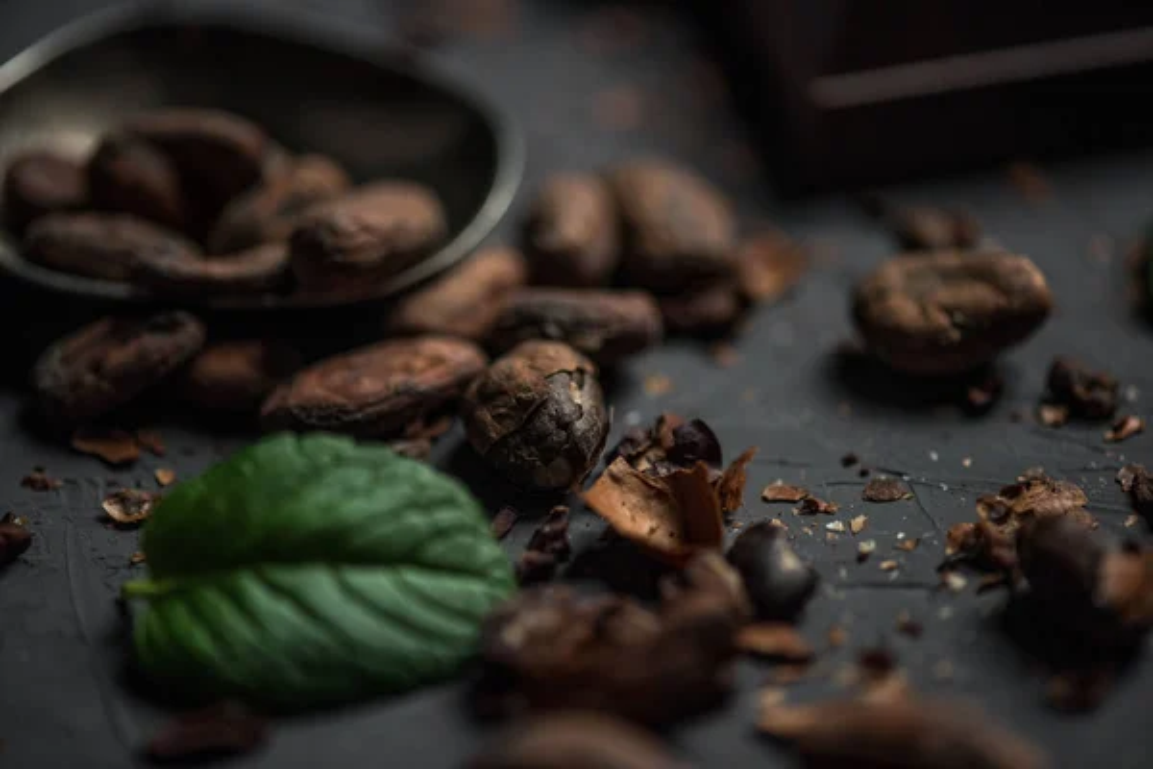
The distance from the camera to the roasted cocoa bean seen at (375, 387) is 0.172m.
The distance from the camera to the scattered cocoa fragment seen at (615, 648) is 0.145m.
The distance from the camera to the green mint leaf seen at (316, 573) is 0.150m.
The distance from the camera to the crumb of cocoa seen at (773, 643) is 0.152m.
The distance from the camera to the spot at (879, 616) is 0.157m.
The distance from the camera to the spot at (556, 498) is 0.170m.
